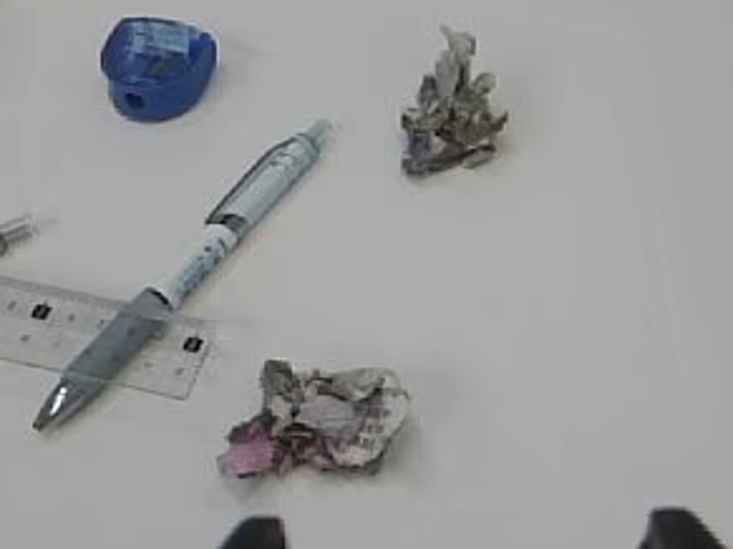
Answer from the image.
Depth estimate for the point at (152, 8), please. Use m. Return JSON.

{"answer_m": 0.505}

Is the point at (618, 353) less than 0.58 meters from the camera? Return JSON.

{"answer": true}

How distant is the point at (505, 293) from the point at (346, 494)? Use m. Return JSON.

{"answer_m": 0.089}

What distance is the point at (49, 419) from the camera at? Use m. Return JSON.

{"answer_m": 0.384}

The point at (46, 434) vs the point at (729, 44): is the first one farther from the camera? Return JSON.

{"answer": false}

